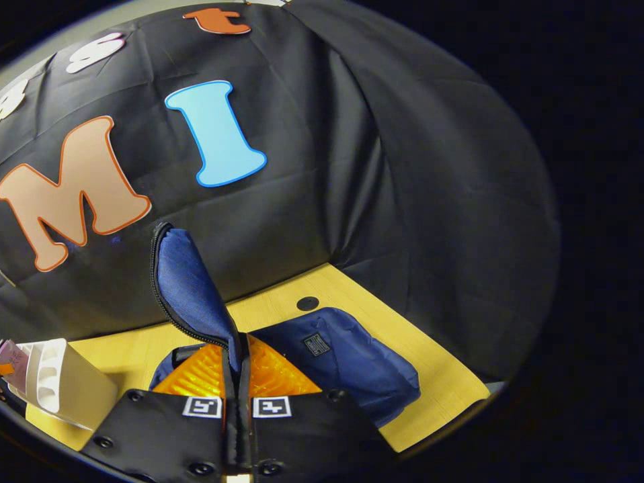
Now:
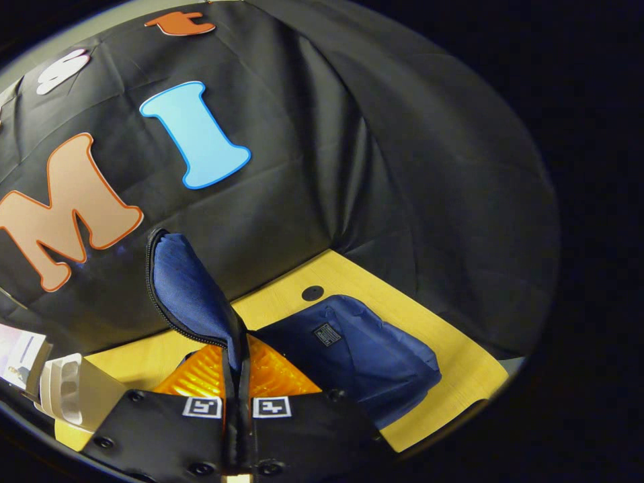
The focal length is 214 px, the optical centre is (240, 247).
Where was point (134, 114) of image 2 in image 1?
[158, 104]
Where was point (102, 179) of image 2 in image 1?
[116, 164]
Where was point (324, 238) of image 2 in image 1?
[324, 251]
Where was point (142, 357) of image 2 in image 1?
[127, 349]
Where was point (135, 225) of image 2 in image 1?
[141, 215]
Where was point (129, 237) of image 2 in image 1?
[133, 226]
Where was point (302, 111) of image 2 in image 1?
[323, 125]
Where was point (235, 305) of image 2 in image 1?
[229, 307]
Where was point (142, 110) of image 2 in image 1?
[167, 102]
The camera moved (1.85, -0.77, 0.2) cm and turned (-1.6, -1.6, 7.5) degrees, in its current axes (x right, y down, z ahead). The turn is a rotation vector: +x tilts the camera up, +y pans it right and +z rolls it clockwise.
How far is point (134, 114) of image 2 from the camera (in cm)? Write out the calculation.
Same point in image 1: (158, 104)
Lens distortion: too large to triangulate
Depth ≈ 36.5 cm
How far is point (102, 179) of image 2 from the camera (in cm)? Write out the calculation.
Same point in image 1: (116, 164)
Lens distortion: too large to triangulate
Depth ≈ 38.5 cm
